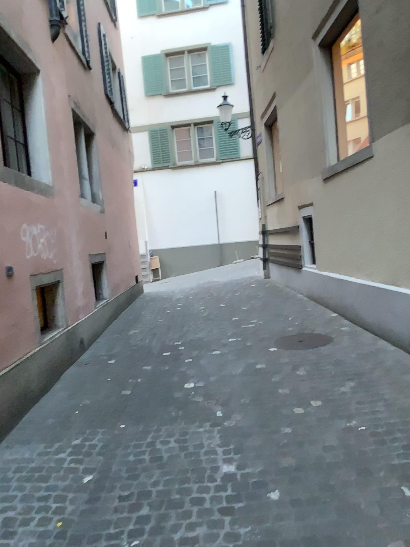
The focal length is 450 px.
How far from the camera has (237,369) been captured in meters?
4.51

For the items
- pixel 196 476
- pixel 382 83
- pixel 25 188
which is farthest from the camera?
pixel 382 83

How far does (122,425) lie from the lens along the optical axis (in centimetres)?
348

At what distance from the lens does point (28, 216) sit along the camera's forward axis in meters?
4.16

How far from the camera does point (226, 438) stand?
3123 mm

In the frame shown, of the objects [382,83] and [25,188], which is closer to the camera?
[25,188]

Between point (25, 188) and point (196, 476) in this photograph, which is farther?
point (25, 188)

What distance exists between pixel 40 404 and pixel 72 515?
1.69 meters

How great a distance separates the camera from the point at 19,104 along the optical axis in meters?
4.31

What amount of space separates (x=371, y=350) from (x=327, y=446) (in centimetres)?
210

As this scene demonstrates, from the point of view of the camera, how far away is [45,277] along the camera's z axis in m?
4.54

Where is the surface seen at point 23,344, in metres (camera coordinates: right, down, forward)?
(-1.53, 0.65, 3.84)

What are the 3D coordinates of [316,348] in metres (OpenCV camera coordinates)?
(1.20, 0.87, 4.87)

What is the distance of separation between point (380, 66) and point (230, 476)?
157 inches

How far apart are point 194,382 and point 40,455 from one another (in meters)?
1.62

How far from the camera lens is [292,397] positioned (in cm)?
366

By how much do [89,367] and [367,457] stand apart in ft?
10.3

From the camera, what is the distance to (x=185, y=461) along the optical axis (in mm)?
2855

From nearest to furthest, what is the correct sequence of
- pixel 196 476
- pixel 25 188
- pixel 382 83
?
1. pixel 196 476
2. pixel 25 188
3. pixel 382 83

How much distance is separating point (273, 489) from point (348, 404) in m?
1.20

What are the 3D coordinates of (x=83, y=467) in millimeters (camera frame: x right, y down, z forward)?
(-765, 1269, 2877)

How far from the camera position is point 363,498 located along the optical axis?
2.30 m
